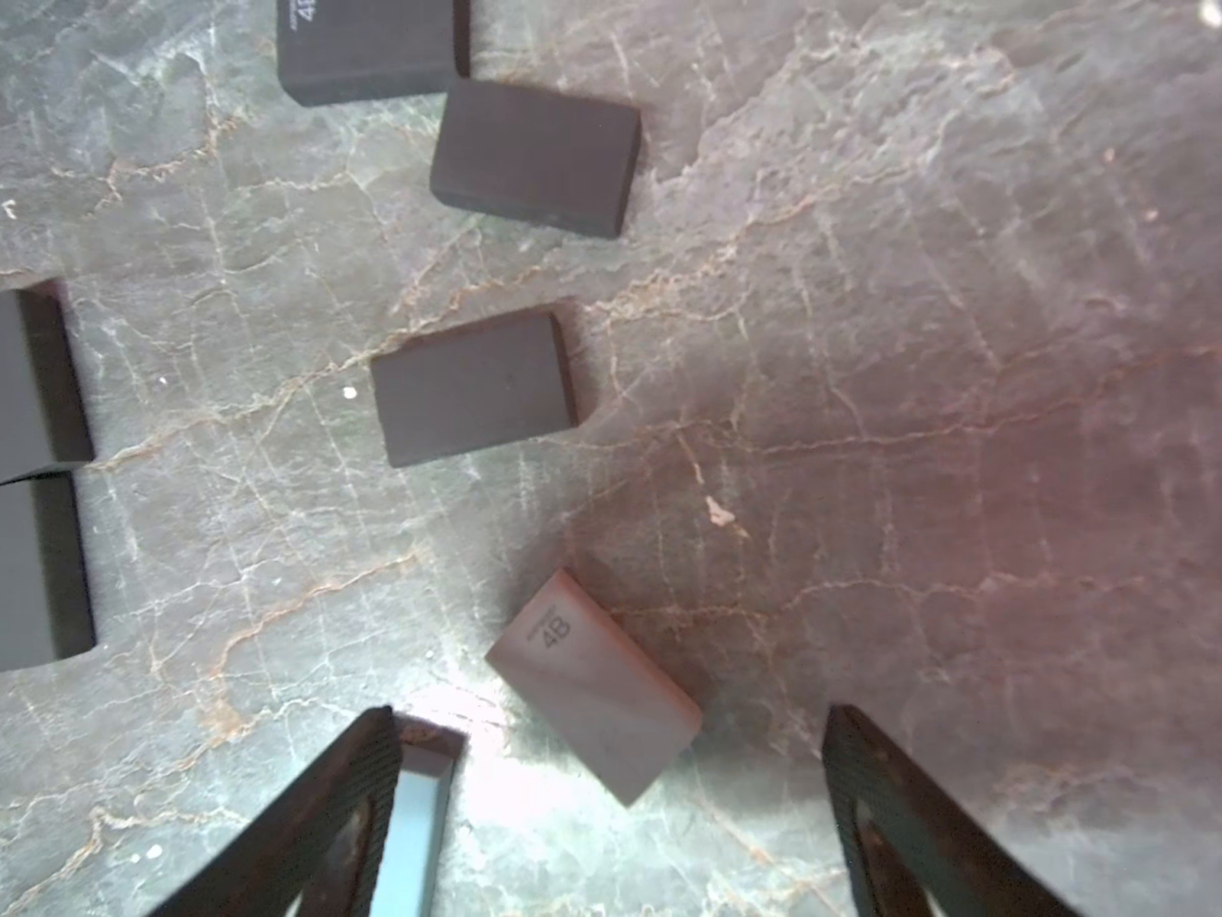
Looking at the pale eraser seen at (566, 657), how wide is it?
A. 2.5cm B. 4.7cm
A. 2.5cm
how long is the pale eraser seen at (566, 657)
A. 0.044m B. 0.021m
A. 0.044m
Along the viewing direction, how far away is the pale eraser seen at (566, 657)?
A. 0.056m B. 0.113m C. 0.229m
B. 0.113m
